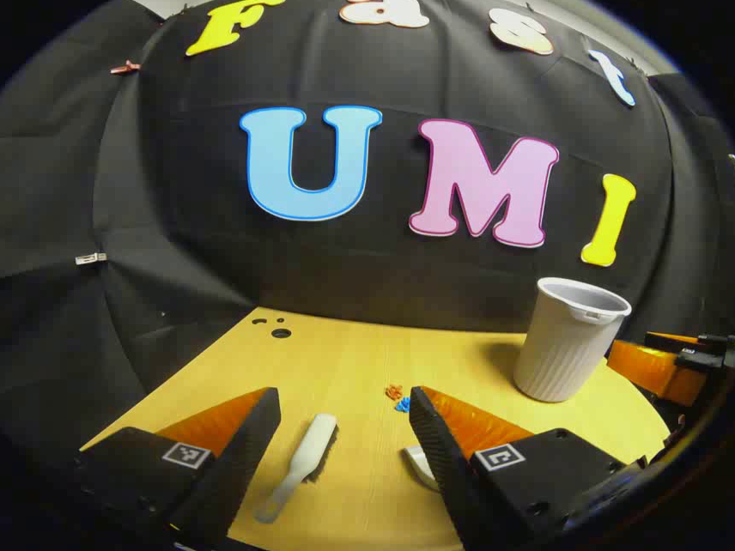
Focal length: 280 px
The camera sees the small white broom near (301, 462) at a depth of 27 centimeters.
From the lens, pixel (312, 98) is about 49 centimeters away.
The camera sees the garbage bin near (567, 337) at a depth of 38 centimeters.
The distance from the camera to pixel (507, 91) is 44 centimeters.
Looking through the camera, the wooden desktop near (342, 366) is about 57 centimeters away.
